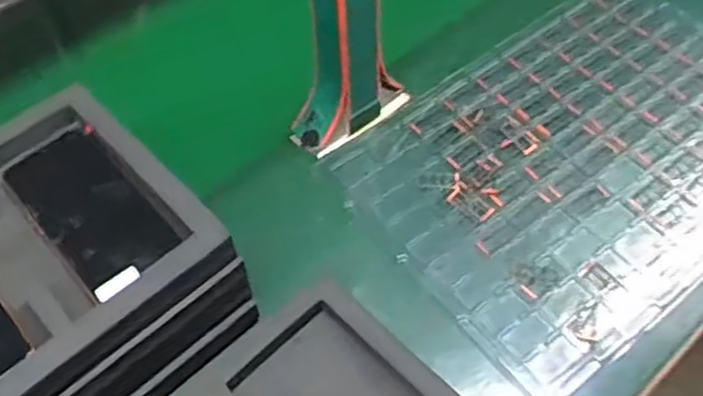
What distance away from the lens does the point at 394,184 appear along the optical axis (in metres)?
0.717

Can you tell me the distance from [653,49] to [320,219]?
1.399 feet

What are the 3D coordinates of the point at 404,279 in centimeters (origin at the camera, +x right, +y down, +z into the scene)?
(4.7, 7.1, 66.3)

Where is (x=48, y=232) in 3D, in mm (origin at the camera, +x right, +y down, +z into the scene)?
(-230, 26, 567)

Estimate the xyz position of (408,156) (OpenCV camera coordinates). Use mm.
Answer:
(56, -41, 737)

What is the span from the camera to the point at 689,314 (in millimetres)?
630

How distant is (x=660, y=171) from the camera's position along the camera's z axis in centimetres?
71.8

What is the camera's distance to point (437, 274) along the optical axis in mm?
659

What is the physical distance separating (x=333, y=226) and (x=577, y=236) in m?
0.218

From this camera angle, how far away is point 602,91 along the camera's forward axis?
762 mm

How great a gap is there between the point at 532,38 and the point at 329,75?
0.846 feet

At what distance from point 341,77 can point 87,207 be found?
26.1 cm

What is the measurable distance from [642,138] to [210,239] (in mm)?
442

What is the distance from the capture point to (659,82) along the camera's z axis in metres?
0.779

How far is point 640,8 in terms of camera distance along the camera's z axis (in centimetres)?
88.3

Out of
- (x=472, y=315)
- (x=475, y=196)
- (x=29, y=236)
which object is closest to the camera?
(x=29, y=236)

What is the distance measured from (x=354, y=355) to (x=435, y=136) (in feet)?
0.823

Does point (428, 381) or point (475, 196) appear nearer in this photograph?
point (428, 381)

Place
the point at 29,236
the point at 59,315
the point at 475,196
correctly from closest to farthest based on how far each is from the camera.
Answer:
1. the point at 59,315
2. the point at 29,236
3. the point at 475,196

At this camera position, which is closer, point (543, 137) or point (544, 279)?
point (544, 279)

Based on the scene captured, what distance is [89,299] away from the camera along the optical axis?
535 mm

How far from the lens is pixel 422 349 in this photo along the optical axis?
63.0 cm
